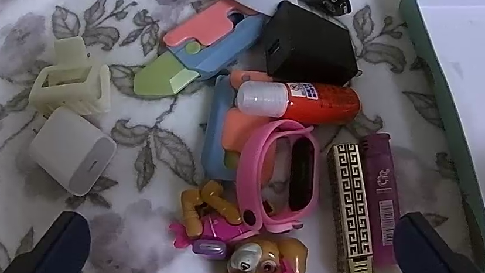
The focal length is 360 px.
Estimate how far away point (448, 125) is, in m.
0.205
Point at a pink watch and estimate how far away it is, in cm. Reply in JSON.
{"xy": [304, 152], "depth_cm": 20.7}
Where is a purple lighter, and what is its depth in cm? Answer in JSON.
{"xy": [375, 147], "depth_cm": 20.7}
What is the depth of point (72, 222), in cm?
9.5
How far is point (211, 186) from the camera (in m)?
0.190
